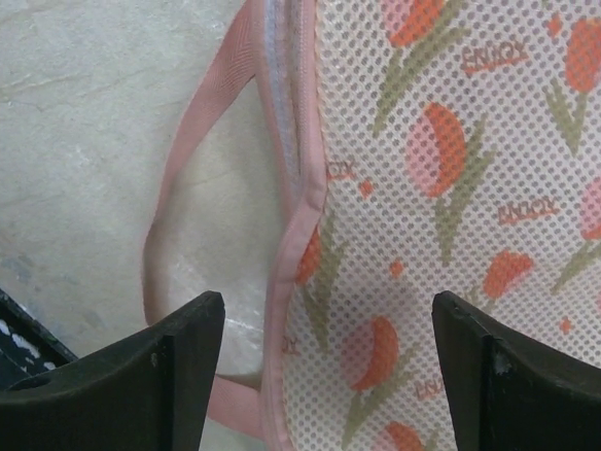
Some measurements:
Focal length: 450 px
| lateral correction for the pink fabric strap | Left |
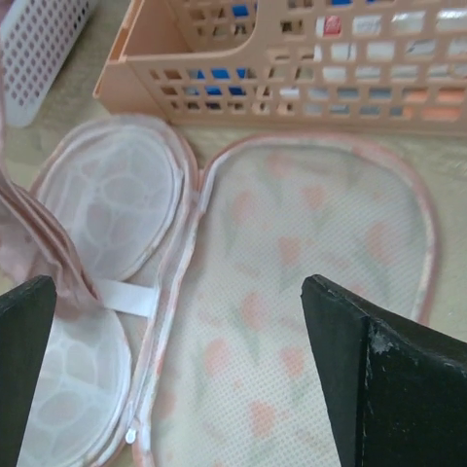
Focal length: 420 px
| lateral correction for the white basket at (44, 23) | Left |
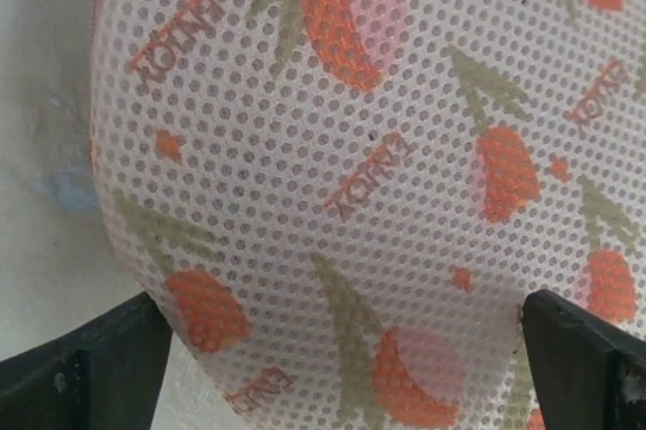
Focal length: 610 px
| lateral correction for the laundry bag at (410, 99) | Right |
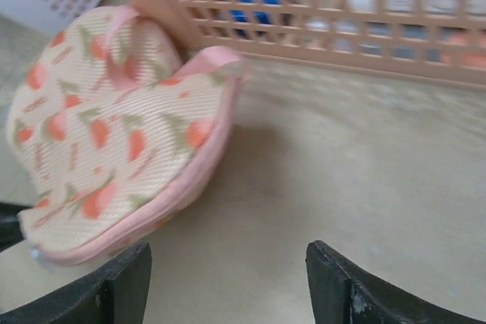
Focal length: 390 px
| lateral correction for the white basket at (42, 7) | Left |
